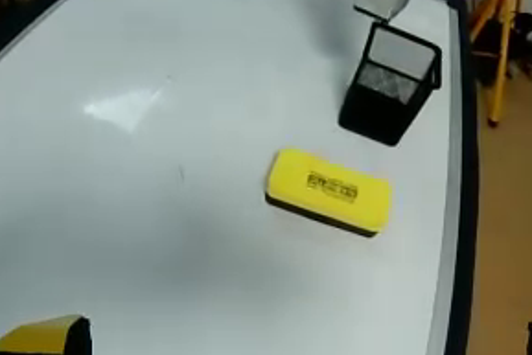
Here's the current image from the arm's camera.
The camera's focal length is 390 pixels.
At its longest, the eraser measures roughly 0.11 meters.
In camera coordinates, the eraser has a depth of 0.34 meters.
